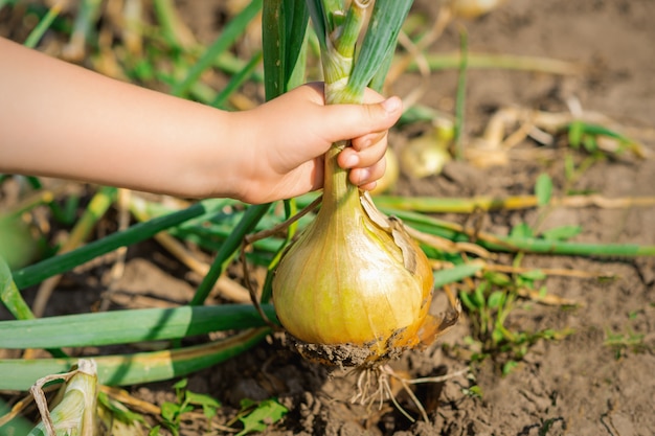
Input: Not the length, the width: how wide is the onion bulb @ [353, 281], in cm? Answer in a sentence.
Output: In reality, the onion bulb @ [353, 281] is 8.2 cm wide.
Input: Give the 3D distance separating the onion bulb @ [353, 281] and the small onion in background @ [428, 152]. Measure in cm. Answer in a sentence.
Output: As the crow flies, the onion bulb @ [353, 281] to the small onion in background @ [428, 152] is 36.5 cm.
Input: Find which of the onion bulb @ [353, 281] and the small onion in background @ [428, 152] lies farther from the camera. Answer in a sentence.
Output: Of the onion bulb @ [353, 281] and the small onion in background @ [428, 152], the one with the larger depth is the small onion in background.
